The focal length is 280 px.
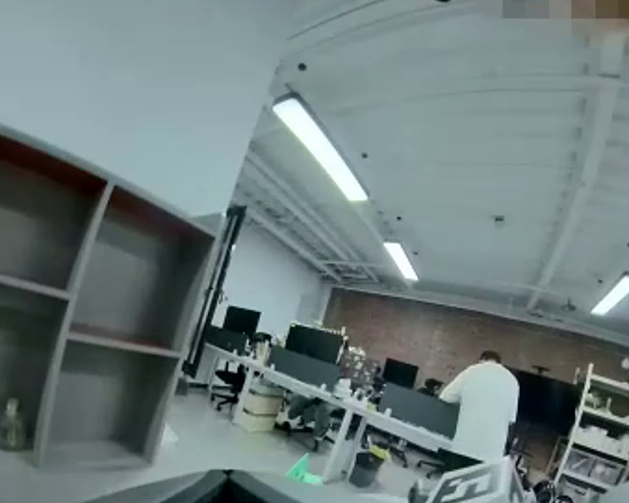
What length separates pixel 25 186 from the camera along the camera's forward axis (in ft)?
1.159

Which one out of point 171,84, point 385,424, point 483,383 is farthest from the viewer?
point 385,424

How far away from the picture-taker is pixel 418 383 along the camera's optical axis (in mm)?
4430

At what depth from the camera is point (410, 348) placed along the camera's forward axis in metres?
4.722

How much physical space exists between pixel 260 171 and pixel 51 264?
2702mm

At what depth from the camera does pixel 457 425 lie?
1733mm

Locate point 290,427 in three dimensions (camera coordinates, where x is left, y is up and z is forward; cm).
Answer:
(19.3, -213.4, 300.7)

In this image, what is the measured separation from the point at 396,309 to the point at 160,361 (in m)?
4.975

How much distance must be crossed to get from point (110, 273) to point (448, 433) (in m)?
2.268

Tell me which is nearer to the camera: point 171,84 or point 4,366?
point 4,366

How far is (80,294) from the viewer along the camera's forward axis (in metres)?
0.433

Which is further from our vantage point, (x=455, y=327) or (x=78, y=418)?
(x=455, y=327)

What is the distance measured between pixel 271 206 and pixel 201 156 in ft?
10.784

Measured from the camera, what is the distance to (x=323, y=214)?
3795mm

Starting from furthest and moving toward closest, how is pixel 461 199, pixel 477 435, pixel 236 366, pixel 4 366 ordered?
pixel 236 366 → pixel 461 199 → pixel 477 435 → pixel 4 366

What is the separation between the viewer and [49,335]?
36.7cm

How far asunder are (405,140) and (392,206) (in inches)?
41.38

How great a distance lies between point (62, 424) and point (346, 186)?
2366 mm

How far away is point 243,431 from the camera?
2.475 m

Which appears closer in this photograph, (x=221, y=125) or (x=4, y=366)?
(x=4, y=366)

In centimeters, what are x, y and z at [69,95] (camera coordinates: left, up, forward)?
(44.9, 35.9, 42.2)

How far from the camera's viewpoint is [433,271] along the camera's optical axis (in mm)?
4731

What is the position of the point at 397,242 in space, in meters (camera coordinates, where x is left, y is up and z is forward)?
(-0.962, 0.123, 3.422)
